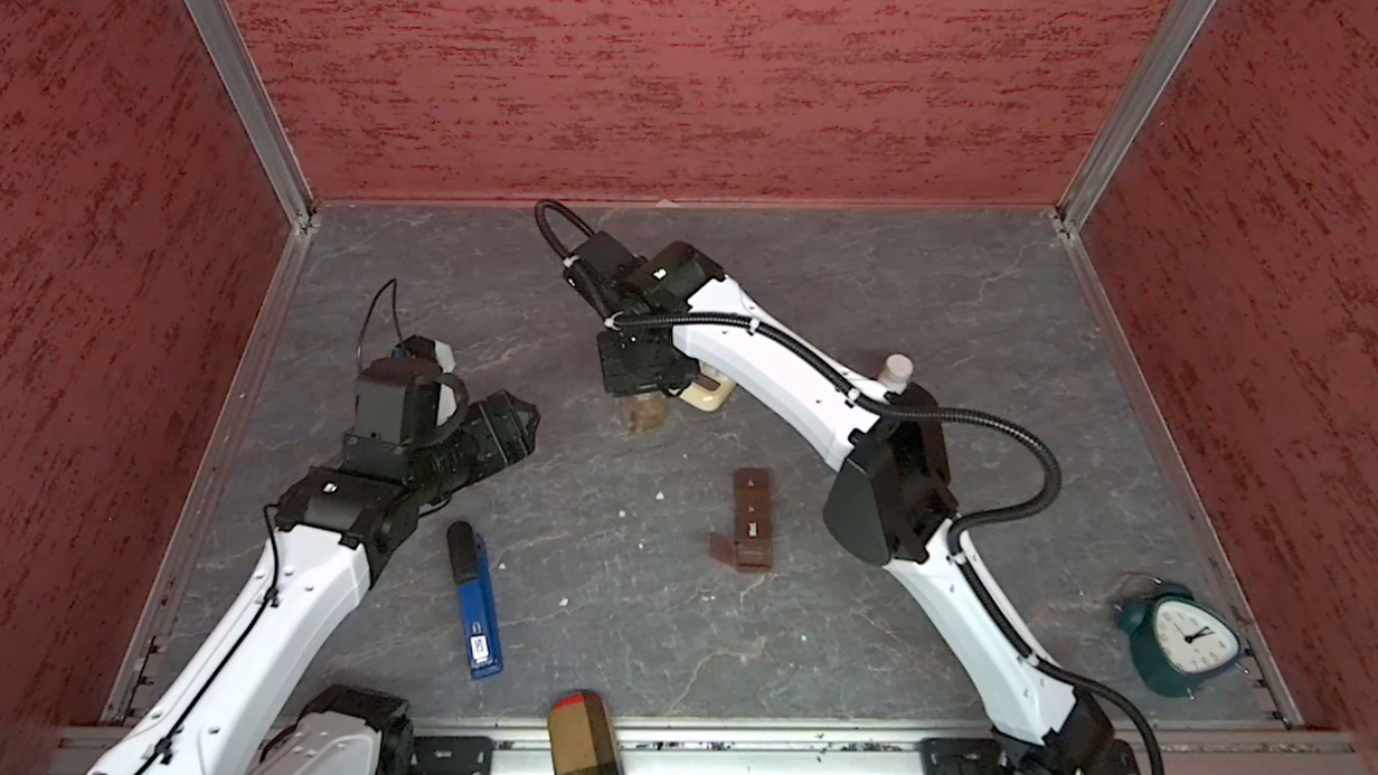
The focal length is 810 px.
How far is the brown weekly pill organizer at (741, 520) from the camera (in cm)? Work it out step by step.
Edge pixels: (741, 469), (741, 572)
Actual span ≈ 11.4 cm
Apparent span = 572 - 469 = 103 px
Depth = focal length · actual span / apparent span = 810 · 11.4 / 103 = 89.7 cm
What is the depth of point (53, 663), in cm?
77.2
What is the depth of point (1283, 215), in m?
0.864
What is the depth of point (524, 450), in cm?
74.5
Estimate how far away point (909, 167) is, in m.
1.206
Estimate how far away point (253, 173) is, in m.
1.155
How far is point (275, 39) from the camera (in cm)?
105.5
